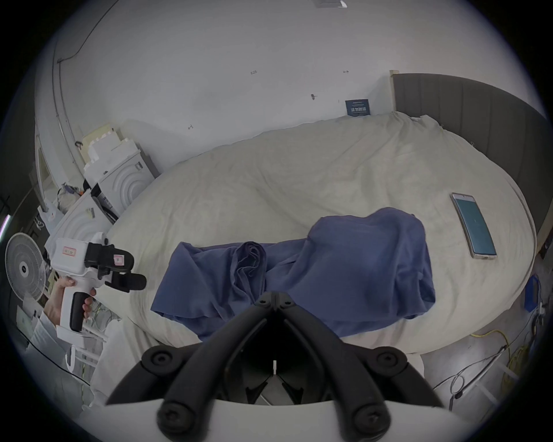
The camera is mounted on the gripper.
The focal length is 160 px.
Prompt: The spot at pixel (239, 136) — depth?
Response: ~44.3 inches.

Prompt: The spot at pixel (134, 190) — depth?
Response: ~41.6 inches.

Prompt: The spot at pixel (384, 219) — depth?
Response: ~6.6 inches.

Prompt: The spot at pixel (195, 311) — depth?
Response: ~7.4 inches.

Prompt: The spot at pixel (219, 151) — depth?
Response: ~37.7 inches.

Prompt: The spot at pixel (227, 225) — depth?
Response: ~13.9 inches.

